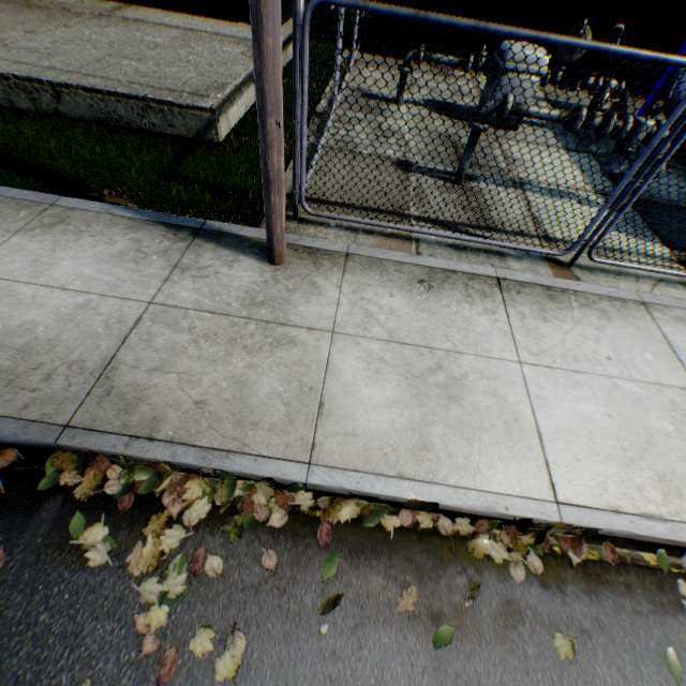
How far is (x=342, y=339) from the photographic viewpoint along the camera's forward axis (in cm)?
341

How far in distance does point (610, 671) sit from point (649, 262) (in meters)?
5.06

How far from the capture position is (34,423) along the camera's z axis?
2.57m

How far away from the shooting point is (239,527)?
2451 mm

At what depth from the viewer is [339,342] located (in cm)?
338

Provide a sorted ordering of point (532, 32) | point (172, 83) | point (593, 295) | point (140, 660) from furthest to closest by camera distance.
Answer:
point (172, 83) → point (593, 295) → point (532, 32) → point (140, 660)

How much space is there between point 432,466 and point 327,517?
0.89m

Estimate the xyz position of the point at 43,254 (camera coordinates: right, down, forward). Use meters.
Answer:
(-3.22, -0.95, 3.68)

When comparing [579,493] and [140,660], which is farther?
[579,493]

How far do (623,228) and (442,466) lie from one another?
5410 mm

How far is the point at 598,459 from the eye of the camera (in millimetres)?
2904

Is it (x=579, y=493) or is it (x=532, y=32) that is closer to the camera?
(x=579, y=493)

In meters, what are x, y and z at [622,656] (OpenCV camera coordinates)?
(1.83, 2.06, 2.25)

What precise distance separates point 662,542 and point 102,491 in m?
4.28

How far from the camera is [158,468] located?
258 centimetres

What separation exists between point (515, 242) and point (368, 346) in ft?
9.92

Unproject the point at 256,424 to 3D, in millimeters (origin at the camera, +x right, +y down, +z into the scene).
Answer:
(-693, 659, 2756)

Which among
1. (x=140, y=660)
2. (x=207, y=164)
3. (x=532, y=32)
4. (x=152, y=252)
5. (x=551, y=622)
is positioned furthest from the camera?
(x=207, y=164)

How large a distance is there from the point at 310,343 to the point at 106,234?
2.83m

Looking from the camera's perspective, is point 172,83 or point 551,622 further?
point 172,83

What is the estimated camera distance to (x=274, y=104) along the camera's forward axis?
2748 millimetres

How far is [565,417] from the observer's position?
10.3ft

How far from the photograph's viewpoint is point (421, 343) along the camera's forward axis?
3494 millimetres
